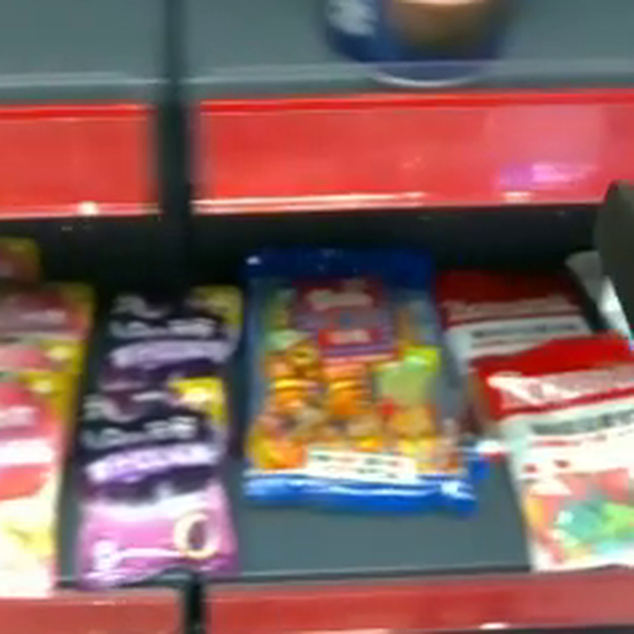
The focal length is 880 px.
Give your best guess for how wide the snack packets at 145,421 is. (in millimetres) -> I'd put it at 117 mm.
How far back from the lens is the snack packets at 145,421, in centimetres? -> I'd estimate 66.1 cm.
